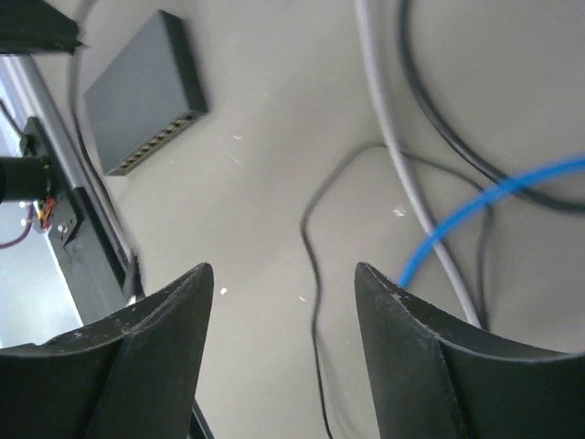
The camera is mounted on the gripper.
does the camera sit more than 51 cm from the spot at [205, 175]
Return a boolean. false
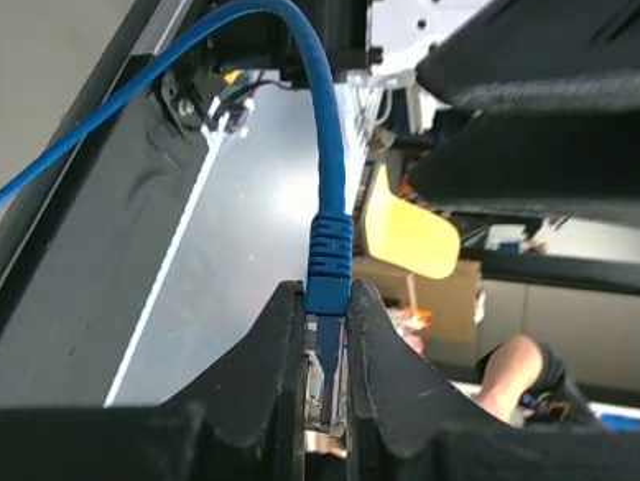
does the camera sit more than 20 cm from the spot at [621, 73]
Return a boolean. false
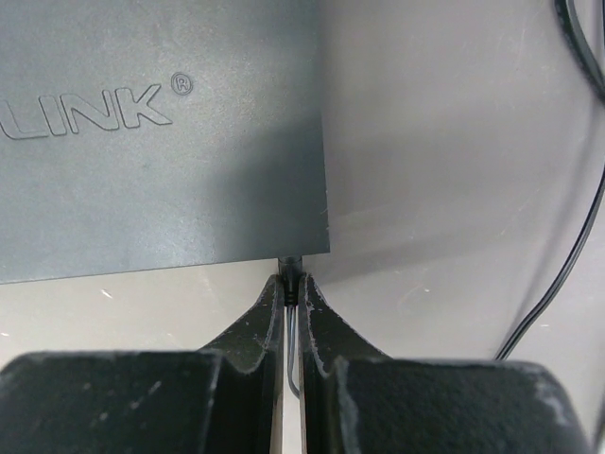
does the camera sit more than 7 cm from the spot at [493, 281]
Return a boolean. true
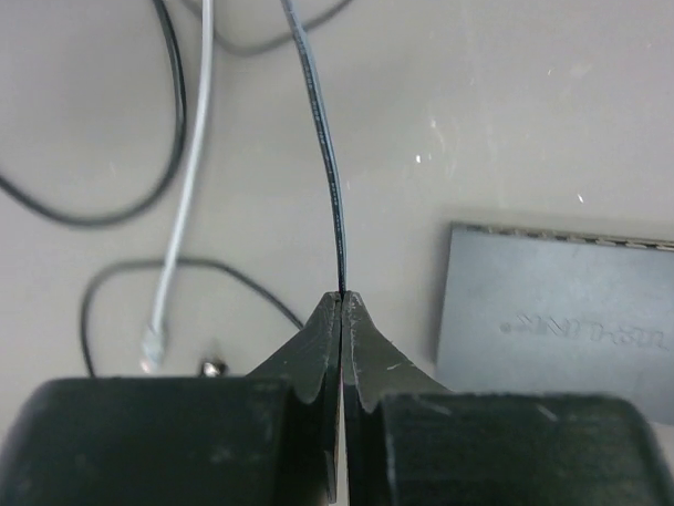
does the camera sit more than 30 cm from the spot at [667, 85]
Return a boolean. false
